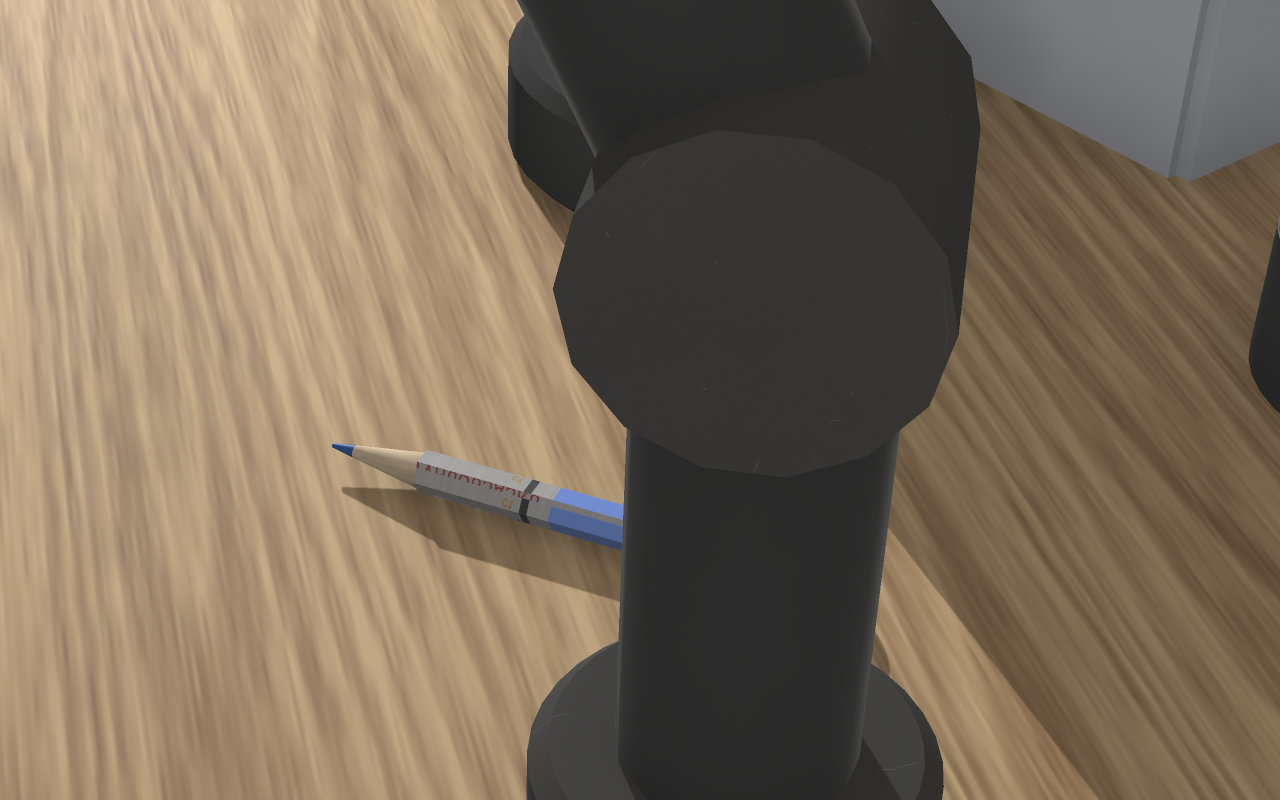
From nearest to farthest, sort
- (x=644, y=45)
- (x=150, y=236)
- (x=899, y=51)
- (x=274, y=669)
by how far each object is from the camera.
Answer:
1. (x=644, y=45)
2. (x=899, y=51)
3. (x=274, y=669)
4. (x=150, y=236)

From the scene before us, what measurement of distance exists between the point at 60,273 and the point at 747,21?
0.342 metres

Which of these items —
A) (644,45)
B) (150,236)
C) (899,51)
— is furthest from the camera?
(150,236)

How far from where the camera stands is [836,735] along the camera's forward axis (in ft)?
1.321

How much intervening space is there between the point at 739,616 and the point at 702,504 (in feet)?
0.075

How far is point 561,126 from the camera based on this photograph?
2.084 ft

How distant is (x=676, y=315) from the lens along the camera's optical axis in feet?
1.099

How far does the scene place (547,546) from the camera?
52.6cm

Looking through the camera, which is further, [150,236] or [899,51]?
[150,236]

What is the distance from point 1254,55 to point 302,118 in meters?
0.287

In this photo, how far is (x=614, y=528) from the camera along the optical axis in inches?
20.49

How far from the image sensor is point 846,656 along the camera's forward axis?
392 millimetres

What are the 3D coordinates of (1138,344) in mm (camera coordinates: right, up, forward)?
(133, 15, 606)

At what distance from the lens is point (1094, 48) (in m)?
0.687

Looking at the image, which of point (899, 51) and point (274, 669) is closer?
point (899, 51)

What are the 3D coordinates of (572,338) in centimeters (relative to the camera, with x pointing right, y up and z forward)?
(-1.0, 0.9, 34.0)

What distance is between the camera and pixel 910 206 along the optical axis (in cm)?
31.8

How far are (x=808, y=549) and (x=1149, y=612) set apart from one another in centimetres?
17.0

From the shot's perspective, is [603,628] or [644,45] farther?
[603,628]

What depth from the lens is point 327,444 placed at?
55.6 centimetres

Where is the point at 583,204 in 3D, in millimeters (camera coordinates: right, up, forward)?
(-8, 28, 327)

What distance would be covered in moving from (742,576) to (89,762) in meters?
0.164

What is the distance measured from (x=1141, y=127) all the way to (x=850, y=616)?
1.113 ft
